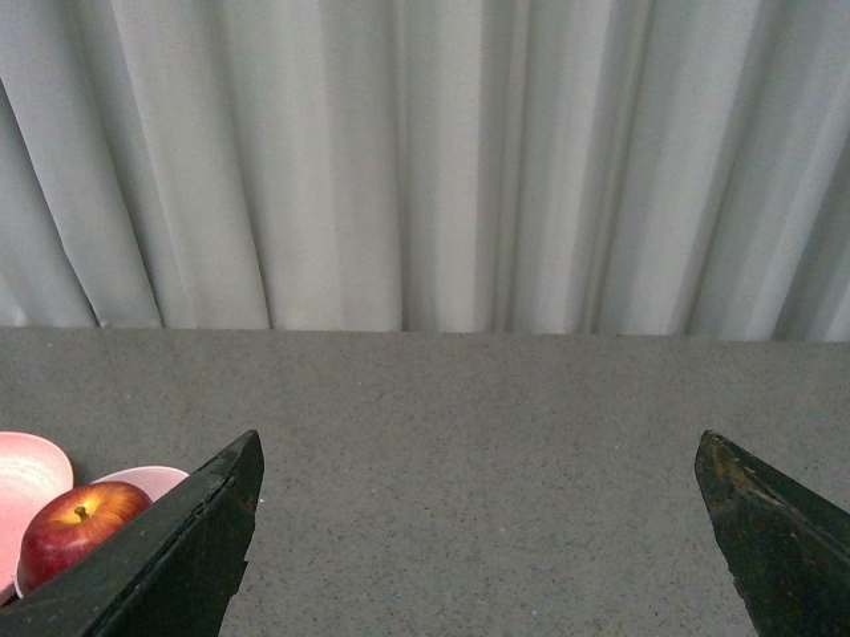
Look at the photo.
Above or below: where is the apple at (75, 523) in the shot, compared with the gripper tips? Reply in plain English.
The apple at (75, 523) appears below the gripper tips in the shot.
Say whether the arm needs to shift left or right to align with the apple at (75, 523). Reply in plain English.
Left, as far as I can tell.
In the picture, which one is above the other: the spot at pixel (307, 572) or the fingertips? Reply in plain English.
In the picture, the fingertips are above the spot at pixel (307, 572).
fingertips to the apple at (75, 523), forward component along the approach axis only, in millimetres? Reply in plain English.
It's 139 mm.
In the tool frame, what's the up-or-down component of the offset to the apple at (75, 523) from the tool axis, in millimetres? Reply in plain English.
Moving 195 mm down aligns it.
